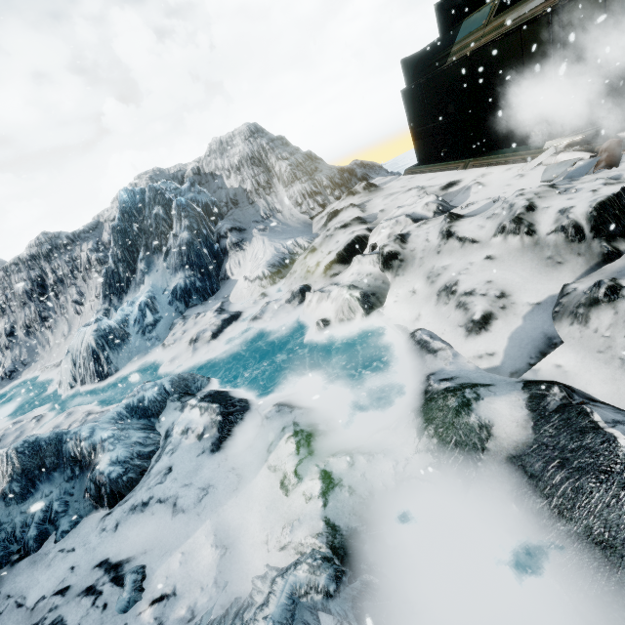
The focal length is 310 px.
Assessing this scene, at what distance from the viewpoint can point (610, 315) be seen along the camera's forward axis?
3.60m

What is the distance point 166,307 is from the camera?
11.8 meters

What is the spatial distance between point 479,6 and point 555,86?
5554 millimetres

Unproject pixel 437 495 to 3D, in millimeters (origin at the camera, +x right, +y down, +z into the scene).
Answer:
(1340, 1971, 3363)

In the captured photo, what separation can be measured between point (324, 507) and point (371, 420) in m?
1.42

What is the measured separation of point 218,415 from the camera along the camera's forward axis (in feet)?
17.4

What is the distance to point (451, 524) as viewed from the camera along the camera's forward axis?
3137 millimetres

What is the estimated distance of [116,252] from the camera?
14.1 m

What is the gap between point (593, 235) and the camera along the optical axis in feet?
14.3

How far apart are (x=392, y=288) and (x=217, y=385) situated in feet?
14.4

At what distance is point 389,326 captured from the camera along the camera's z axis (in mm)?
6086

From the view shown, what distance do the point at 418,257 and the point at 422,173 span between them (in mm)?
6969

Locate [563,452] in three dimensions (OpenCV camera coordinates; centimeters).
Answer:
(224, 125, 278)

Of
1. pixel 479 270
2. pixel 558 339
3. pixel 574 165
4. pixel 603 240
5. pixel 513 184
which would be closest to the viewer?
pixel 558 339

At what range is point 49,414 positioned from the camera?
30.3ft

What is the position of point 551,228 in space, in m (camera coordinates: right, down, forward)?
(3.63, -1.28, 4.75)

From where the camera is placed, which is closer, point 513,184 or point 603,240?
point 603,240

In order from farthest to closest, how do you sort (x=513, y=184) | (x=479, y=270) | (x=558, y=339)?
(x=513, y=184), (x=479, y=270), (x=558, y=339)

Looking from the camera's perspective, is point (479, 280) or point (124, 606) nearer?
point (124, 606)

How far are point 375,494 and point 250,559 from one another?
60.3 inches

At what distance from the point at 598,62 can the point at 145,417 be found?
1157cm

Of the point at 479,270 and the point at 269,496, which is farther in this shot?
the point at 479,270

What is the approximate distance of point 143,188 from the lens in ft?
51.0
